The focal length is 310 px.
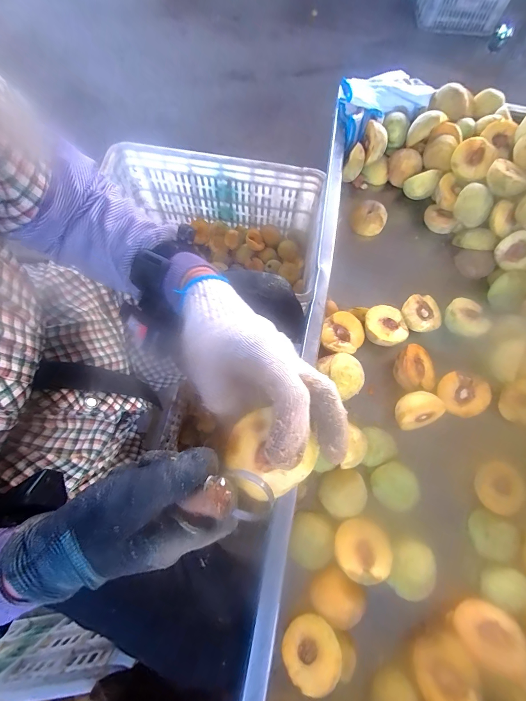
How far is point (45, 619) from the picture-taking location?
633mm

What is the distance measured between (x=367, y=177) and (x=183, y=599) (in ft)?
2.24

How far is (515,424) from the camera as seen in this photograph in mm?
422

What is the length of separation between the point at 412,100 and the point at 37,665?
3.764 ft

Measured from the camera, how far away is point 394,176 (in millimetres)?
549

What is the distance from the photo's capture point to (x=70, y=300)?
1.231 ft

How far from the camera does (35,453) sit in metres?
0.30

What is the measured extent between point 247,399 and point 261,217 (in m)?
0.79

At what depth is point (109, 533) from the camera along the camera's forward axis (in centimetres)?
17.2

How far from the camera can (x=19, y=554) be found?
0.18 metres

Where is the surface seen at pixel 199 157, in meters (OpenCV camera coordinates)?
(-0.154, -0.469, 0.745)

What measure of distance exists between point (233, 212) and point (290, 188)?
0.579 feet

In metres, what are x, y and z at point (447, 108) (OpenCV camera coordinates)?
(0.328, -0.431, 0.545)

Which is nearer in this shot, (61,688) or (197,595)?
(197,595)

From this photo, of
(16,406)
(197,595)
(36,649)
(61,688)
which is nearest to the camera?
(16,406)

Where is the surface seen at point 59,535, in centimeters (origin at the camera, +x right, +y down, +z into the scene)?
(-11.6, 10.5, 17.5)

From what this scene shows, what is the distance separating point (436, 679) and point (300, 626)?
0.15m

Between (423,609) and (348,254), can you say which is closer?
(423,609)

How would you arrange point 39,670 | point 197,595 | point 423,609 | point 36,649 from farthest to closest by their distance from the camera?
1. point 36,649
2. point 39,670
3. point 423,609
4. point 197,595

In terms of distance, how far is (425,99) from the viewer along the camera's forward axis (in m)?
0.54

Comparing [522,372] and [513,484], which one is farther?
[522,372]

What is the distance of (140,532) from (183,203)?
870 millimetres

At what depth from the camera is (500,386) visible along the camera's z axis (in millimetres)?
433
